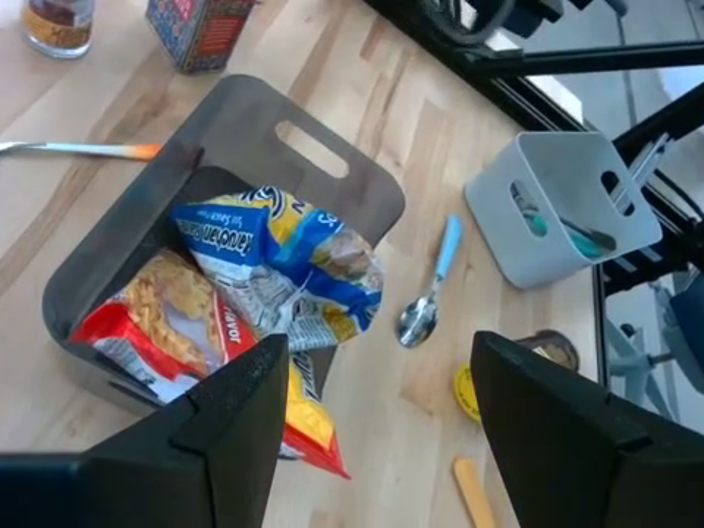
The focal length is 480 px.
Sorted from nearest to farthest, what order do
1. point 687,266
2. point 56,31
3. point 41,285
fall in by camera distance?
point 41,285 < point 56,31 < point 687,266

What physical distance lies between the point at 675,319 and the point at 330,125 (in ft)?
5.10

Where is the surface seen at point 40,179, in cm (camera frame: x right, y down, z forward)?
(-18.6, -5.0, 27.7)

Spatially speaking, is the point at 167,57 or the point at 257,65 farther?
the point at 257,65

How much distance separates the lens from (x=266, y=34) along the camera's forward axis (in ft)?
1.44

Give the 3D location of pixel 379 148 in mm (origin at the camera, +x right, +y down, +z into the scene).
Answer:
(25, -110, 457)

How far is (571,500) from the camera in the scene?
0.07m

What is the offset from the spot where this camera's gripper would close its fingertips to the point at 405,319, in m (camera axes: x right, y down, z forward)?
(0.035, 0.024, 0.271)

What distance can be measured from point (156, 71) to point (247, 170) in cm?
10.6

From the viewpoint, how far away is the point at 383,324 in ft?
1.22

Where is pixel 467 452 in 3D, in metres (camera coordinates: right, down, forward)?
(0.088, 0.144, 0.363)

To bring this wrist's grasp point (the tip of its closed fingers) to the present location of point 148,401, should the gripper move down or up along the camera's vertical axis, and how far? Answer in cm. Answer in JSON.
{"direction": "down", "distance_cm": 4.1}

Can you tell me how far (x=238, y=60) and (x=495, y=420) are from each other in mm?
394

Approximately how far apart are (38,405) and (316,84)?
34.6cm

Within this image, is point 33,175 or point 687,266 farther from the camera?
point 687,266

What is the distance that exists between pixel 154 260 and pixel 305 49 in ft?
1.05

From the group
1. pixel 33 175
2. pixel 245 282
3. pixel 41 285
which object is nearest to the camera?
pixel 245 282

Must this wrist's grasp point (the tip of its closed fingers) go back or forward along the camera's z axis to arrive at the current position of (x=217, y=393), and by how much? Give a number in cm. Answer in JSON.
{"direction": "back", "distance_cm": 3.6}

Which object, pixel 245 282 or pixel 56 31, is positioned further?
pixel 56 31

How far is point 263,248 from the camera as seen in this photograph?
0.21 meters

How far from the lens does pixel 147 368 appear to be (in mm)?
170

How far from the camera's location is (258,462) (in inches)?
3.12

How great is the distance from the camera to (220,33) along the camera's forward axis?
0.35 meters

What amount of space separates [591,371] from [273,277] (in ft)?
1.33

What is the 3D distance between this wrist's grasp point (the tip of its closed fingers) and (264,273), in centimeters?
11.3

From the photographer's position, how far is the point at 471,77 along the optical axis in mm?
597

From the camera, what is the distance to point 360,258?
25.4 centimetres
